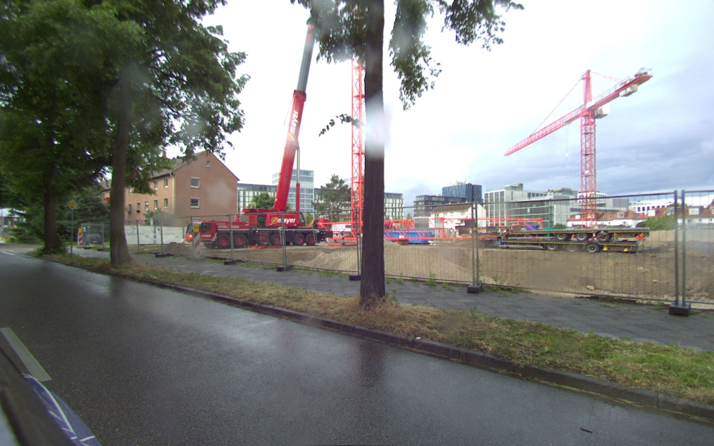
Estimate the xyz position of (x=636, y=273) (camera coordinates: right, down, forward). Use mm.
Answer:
(19106, 3368, 24872)

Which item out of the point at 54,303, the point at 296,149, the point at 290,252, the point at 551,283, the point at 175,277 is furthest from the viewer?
the point at 296,149

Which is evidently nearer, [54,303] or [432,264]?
[54,303]

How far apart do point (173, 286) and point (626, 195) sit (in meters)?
10.5

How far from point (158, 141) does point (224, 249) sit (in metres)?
17.8

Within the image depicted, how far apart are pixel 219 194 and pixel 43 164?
112ft

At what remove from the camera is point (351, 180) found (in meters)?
59.2

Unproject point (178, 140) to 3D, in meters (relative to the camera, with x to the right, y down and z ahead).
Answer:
(-7.61, -3.48, 16.33)

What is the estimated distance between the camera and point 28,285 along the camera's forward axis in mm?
10346

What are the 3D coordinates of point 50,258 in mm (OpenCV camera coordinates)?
(-16564, 1938, 20413)

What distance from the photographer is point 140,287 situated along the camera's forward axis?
10.3 metres

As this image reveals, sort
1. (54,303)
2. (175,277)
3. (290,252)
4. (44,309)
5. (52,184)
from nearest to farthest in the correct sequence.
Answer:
(44,309), (54,303), (175,277), (52,184), (290,252)

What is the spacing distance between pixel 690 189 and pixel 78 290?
13237mm

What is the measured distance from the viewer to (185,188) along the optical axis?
50376mm

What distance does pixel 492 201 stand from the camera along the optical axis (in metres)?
8.11

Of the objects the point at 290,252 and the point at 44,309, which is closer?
the point at 44,309

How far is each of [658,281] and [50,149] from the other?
37.0 metres

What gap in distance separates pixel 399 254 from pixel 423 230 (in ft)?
54.9

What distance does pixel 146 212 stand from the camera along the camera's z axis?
4746 cm

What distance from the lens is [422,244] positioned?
924cm

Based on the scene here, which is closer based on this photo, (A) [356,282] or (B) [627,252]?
(A) [356,282]

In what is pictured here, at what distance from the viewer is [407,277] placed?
947 centimetres

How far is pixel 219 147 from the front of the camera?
658 inches
